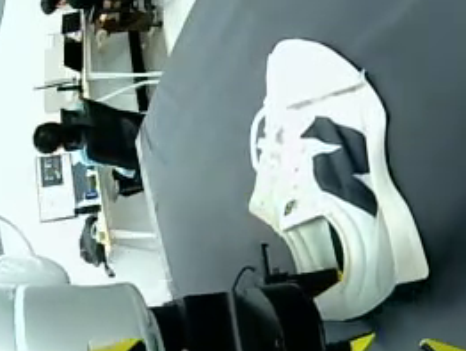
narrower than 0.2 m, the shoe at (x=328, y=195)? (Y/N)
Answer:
Y
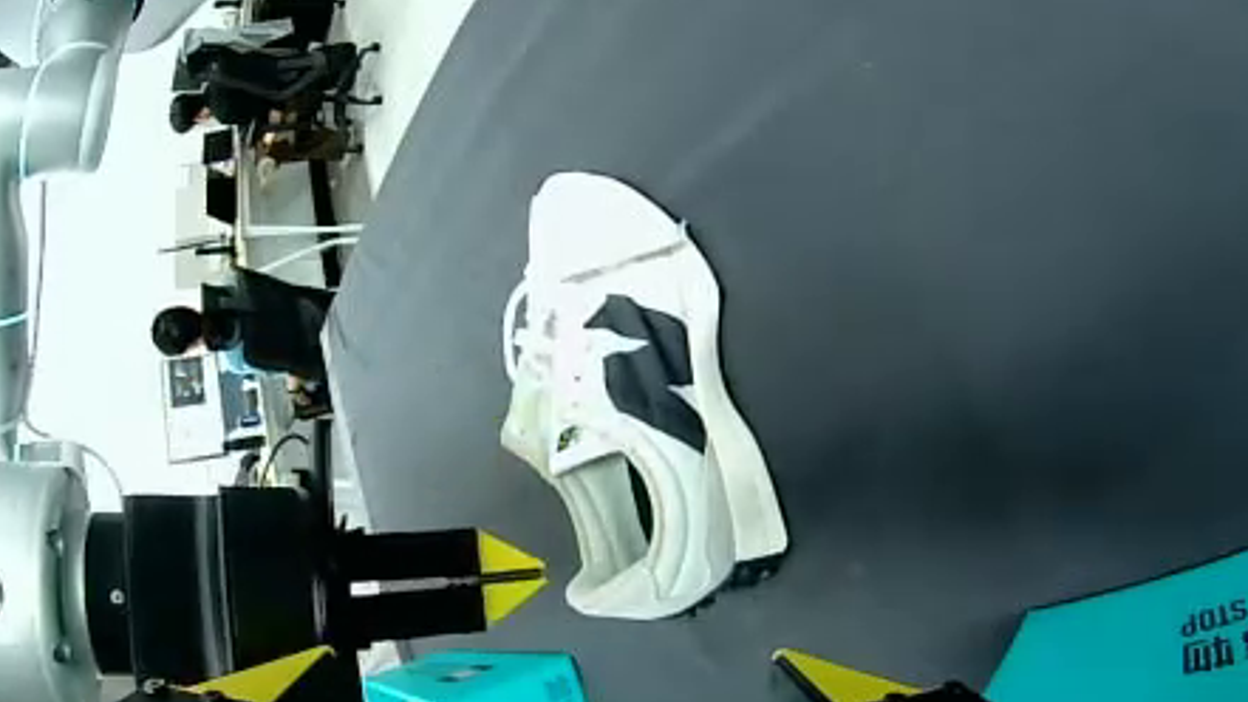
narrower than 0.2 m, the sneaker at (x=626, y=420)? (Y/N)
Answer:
Y
